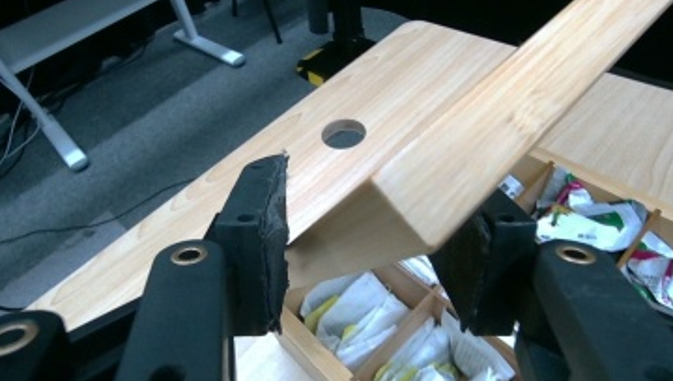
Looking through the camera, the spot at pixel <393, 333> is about 23.5 cm away.
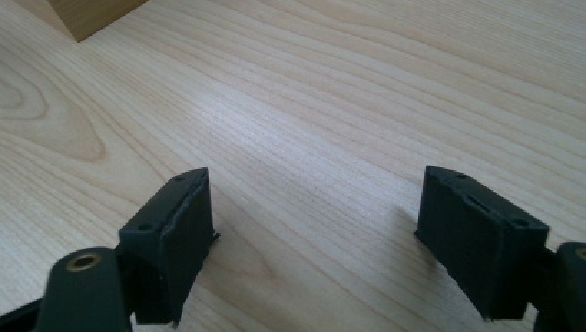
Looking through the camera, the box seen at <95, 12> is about 14.8 cm away.
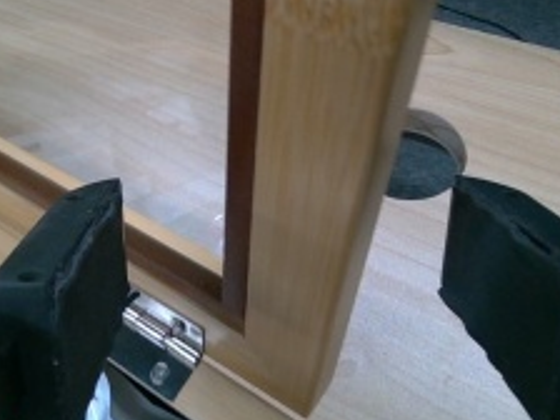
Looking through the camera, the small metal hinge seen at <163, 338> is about 13.2 cm away.
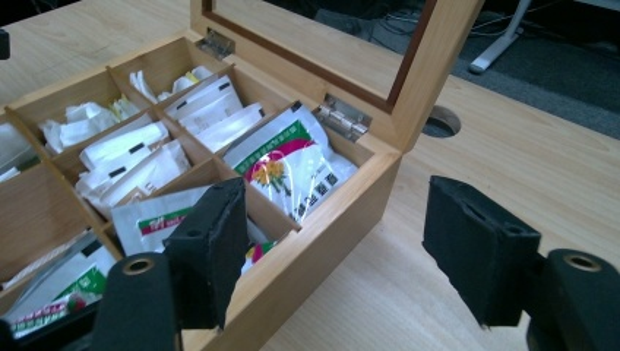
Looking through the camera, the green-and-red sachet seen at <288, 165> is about 20.5 cm away.
